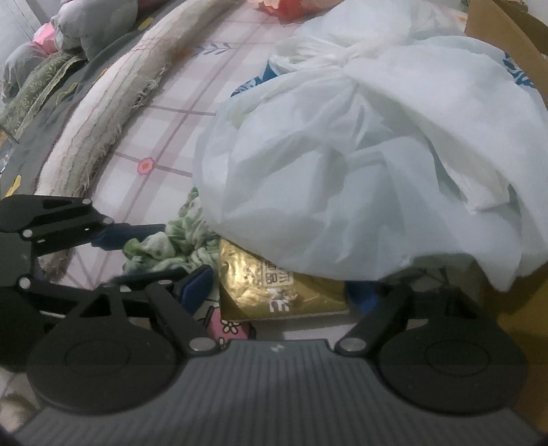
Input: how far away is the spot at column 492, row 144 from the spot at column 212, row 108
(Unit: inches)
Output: ~10.0 inches
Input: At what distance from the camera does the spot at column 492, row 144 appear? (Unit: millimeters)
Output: ~60 millimeters
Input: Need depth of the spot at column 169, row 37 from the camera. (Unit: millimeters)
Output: ~270 millimeters
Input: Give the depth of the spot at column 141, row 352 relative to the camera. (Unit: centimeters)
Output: ~4.9 centimeters
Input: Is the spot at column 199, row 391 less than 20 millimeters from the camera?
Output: No
